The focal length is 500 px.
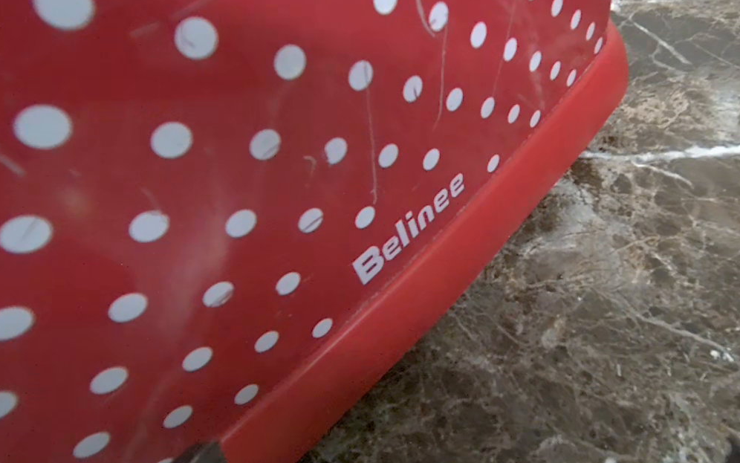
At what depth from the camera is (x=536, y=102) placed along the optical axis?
6.36 inches

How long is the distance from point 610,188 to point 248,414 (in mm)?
154

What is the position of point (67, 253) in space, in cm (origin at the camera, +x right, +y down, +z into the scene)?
(-4.8, 0.3, 9.5)

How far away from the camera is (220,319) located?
12.3 centimetres

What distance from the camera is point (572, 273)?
182 millimetres

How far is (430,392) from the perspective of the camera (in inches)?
6.95

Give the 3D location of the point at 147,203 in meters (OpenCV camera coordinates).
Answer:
(-0.037, -0.005, 0.097)

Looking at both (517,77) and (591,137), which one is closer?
(517,77)

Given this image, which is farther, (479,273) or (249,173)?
(479,273)

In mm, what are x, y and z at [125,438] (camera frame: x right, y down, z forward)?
(-51, 42, 126)

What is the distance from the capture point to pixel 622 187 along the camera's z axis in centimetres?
19.4

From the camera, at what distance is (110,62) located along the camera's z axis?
0.267 ft

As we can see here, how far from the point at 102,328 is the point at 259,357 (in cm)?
4.0

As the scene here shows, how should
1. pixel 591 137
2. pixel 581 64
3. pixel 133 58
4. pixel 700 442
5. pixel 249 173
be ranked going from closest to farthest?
pixel 133 58
pixel 249 173
pixel 700 442
pixel 581 64
pixel 591 137

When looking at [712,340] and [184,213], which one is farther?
[712,340]

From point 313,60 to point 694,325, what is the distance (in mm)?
151

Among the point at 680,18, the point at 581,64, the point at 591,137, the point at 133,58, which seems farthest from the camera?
the point at 680,18

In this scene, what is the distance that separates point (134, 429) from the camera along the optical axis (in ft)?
0.416

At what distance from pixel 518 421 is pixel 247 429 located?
0.082 m

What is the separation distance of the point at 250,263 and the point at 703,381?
144 millimetres

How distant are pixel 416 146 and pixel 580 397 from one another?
97 mm

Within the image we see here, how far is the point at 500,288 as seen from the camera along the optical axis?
18.8cm

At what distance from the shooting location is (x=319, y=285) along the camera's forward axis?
137mm
